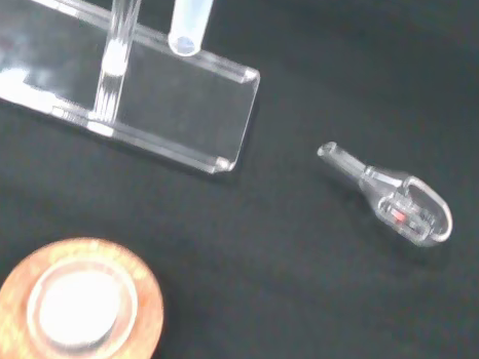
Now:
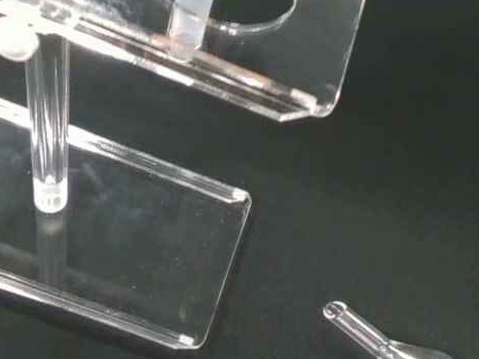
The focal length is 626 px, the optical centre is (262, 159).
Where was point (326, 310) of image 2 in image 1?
[320, 149]
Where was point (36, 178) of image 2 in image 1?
[109, 42]
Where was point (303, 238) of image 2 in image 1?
[299, 106]
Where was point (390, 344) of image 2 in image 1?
[366, 170]
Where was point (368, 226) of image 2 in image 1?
[347, 101]
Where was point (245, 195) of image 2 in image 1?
[255, 73]
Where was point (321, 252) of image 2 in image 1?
[313, 116]
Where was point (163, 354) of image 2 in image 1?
[204, 175]
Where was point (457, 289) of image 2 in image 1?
[414, 146]
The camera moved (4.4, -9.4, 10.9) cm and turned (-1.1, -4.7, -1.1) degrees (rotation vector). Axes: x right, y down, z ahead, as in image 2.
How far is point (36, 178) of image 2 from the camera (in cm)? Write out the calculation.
Same point in image 1: (109, 42)
Lens distortion: small
Without the rotation = (109, 42) rotated by (1.1, 4.7, 1.1) degrees = (164, 29)
Shift in y = 29 - 178 = -149 px
Pixels from centre = 29 - 159 = -130 px
Depth = (focal length * move down - pixels from centre * move ahead) / shift = (626 * (-9.4) - (-130) * 10.9) / (-149) = (-5884.4 - (-1417)) / (-149) = -4467.4 / (-149) = 30.0 cm
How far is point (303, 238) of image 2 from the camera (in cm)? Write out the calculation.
Same point in image 1: (299, 106)
Lens distortion: small
Without the rotation = (299, 106) rotated by (1.1, 4.7, 1.1) degrees = (352, 95)
Shift in y = 95 - 238 = -143 px
Pixels from centre = 95 - 159 = -64 px
Depth = (focal length * move down - pixels from centre * move ahead) / shift = (626 * (-9.4) - (-64) * 10.9) / (-143) = (-5884.4 - (-697.6)) / (-143) = -5186.8 / (-143) = 36.3 cm
